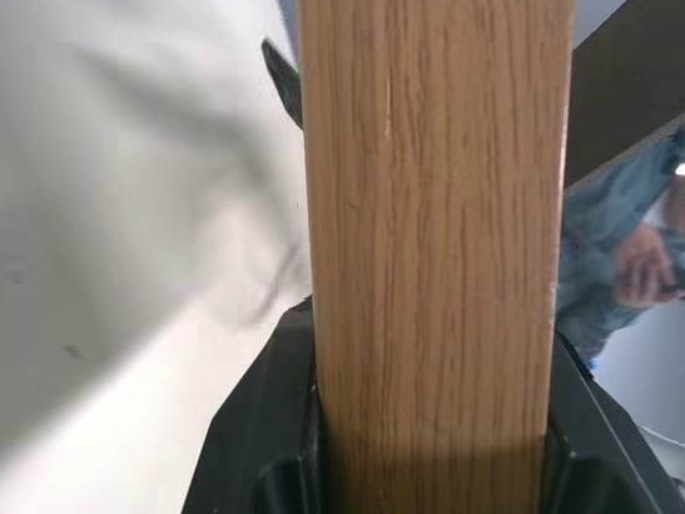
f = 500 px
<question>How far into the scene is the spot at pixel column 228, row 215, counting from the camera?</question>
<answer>33.2 cm</answer>
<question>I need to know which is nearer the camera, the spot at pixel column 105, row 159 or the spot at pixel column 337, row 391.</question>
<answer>The spot at pixel column 337, row 391</answer>
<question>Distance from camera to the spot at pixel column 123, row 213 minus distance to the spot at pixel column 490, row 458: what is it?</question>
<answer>17.1 cm</answer>
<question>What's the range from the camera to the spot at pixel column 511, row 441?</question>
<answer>5.9 cm</answer>
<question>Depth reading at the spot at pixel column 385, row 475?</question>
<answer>6.0 cm</answer>
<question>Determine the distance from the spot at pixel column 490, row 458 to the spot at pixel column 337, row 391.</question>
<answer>2.0 cm</answer>
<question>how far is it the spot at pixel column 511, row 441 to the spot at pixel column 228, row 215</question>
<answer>29.4 cm</answer>
